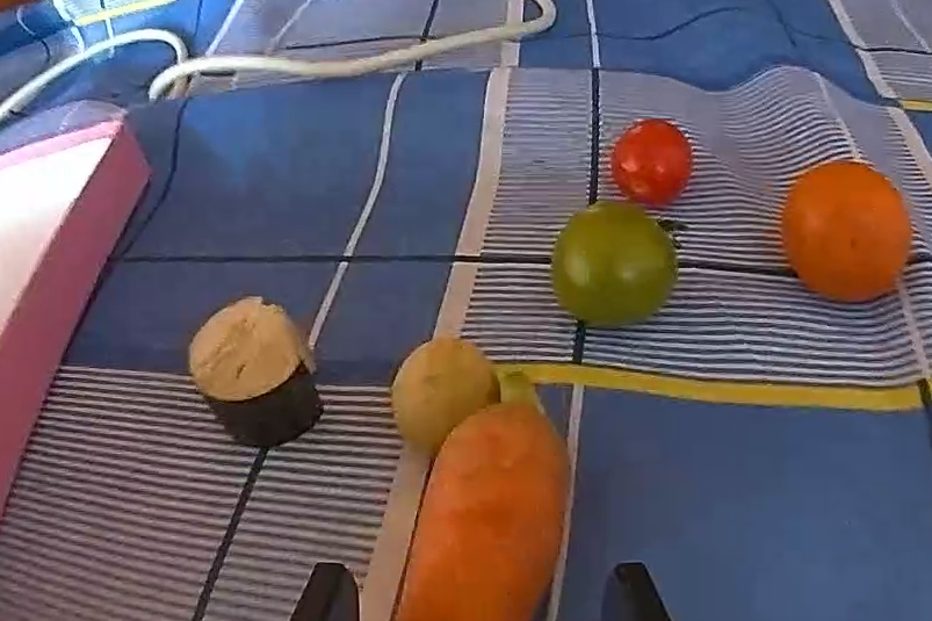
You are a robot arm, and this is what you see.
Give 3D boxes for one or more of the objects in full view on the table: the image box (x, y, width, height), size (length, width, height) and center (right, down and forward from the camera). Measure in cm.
1. green lime: [551, 202, 126, 123]; [3.0, 2.2, 2.6]; [3.9, -1.0, 18.6] cm

